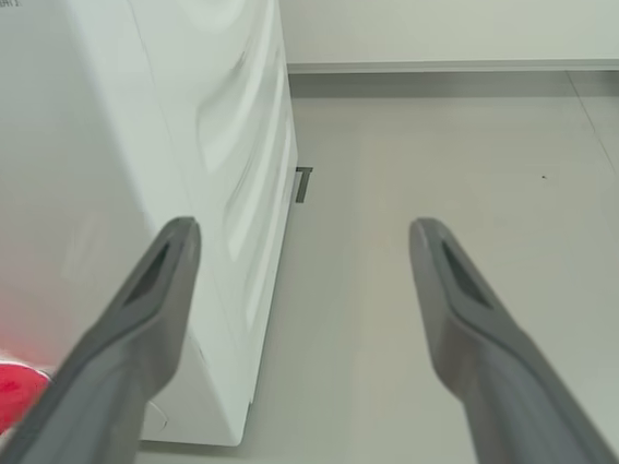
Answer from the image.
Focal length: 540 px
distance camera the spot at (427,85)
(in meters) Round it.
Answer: Approximately 1.06 meters.
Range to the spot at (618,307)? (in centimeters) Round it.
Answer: Close to 63 centimeters.
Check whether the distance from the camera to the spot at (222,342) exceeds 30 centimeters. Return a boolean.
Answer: True
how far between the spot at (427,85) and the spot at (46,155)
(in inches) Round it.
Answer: Approximately 35 inches.
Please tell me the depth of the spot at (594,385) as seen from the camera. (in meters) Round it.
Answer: Estimated at 0.56 meters.
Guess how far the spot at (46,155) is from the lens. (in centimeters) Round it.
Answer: 27 centimeters.
